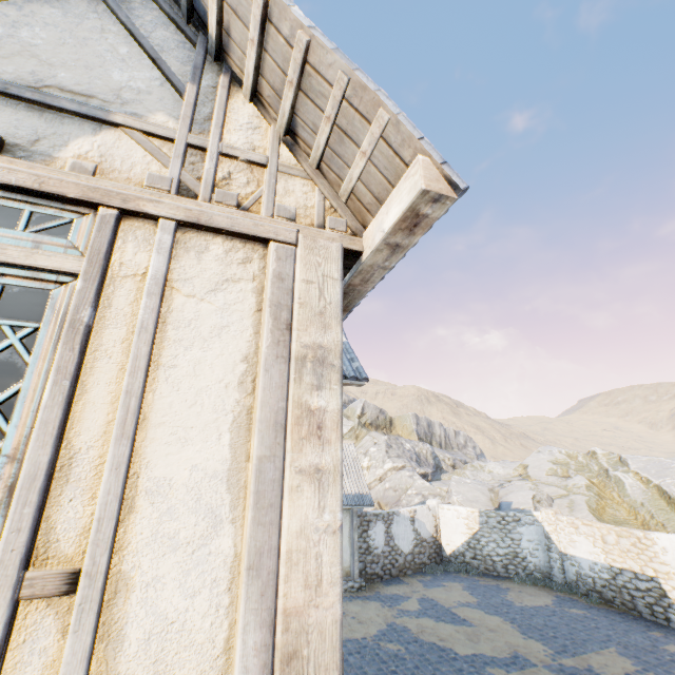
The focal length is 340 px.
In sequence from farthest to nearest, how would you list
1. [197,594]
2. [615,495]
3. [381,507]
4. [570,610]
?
[381,507]
[615,495]
[570,610]
[197,594]

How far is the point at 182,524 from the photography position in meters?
1.62

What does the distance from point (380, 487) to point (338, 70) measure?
1136 inches

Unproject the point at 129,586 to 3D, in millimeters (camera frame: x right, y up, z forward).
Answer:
(-916, -1096, 1483)

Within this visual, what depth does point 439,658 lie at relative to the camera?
991 centimetres

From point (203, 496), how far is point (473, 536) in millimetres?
20803

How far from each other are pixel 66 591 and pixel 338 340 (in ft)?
5.67

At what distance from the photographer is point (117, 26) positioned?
2.55m

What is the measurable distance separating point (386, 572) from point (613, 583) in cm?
932

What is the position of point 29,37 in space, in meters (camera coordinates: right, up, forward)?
(-2.08, 2.02, 2.27)

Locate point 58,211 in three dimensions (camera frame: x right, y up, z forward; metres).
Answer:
(-1.55, 0.70, 1.88)

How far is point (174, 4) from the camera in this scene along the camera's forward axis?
111 inches

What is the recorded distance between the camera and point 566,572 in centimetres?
1540

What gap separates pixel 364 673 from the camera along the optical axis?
30.2ft

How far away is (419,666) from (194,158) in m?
13.2

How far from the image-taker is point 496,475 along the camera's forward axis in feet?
91.3

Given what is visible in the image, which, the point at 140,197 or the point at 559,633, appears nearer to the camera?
the point at 140,197

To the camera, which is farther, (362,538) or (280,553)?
(362,538)

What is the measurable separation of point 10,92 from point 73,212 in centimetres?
98

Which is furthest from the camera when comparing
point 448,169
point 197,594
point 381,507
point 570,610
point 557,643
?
point 381,507

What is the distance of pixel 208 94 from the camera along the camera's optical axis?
2.64 metres

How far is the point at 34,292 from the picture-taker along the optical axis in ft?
5.63

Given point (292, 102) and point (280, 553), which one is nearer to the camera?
point (280, 553)
